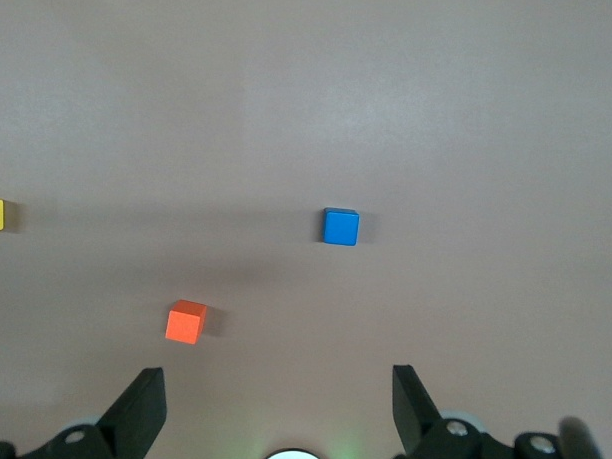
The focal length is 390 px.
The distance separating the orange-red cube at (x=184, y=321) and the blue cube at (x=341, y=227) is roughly 29.3 cm.
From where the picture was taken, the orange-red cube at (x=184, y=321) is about 61.9 cm away.
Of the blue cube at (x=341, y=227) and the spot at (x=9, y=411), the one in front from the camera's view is the blue cube at (x=341, y=227).
